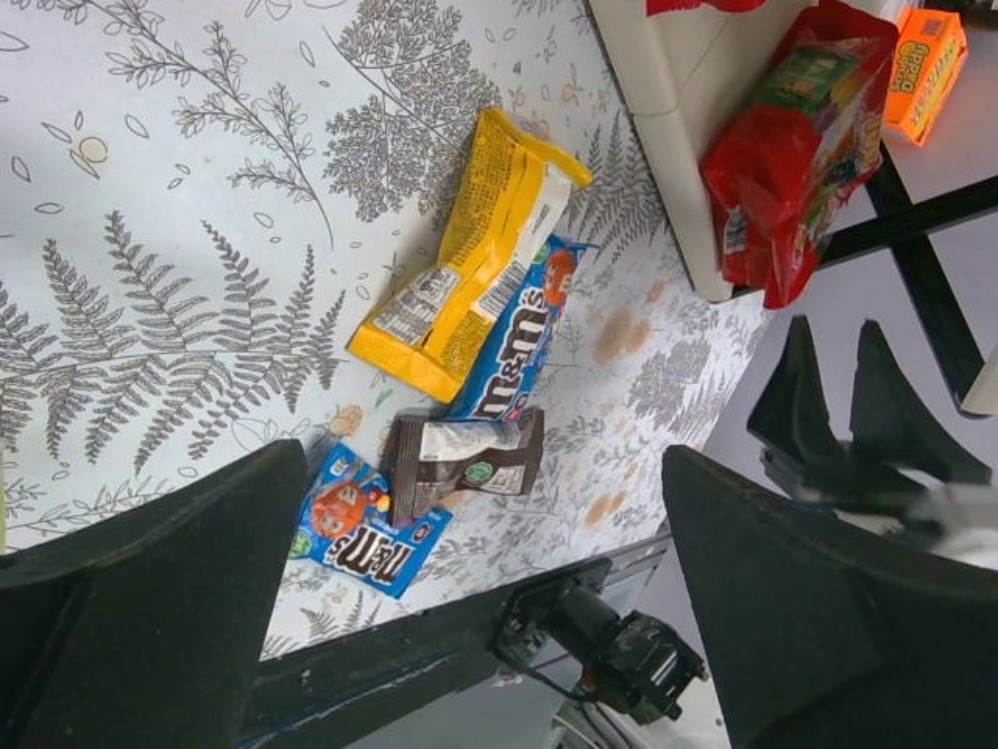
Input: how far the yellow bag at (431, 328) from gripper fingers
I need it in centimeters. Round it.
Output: 15
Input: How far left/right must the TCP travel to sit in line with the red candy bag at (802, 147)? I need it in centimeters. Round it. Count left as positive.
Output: -18
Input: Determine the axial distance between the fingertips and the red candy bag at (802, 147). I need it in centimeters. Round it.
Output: 24
